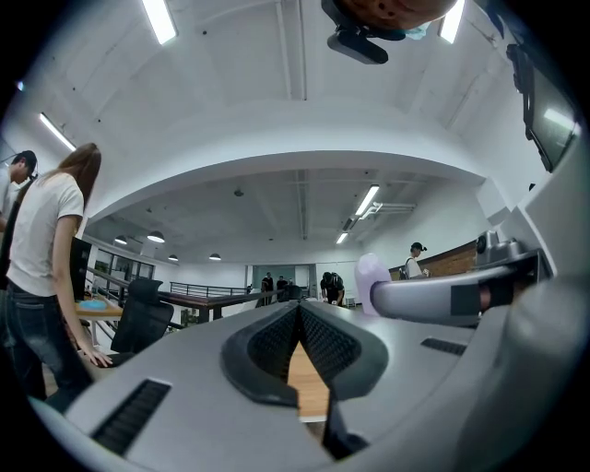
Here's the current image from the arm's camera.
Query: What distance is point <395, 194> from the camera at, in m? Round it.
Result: Somewhere near 2.81 m.
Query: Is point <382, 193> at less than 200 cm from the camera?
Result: no
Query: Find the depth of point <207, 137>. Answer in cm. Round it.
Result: I'd say 126 cm.
